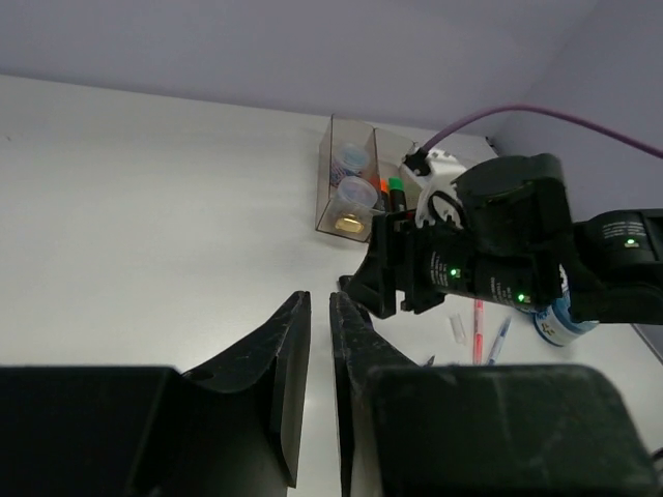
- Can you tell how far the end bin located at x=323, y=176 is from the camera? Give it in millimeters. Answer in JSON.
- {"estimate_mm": 621}
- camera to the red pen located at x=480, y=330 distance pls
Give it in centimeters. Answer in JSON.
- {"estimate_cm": 56.4}
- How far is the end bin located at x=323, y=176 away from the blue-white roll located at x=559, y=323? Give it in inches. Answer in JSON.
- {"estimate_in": 16.0}
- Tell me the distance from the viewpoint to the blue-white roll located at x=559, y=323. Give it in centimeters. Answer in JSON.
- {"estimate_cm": 57.9}
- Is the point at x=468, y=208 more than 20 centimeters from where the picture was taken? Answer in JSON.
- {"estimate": true}
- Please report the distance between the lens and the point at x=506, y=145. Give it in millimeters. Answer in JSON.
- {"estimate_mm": 988}
